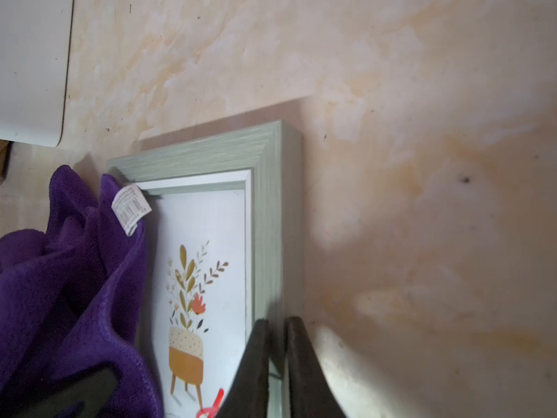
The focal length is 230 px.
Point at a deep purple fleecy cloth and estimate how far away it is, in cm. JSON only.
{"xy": [50, 323], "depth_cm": 13.9}
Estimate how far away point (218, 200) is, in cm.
12.5
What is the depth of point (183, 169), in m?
0.125
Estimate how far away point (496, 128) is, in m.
0.074
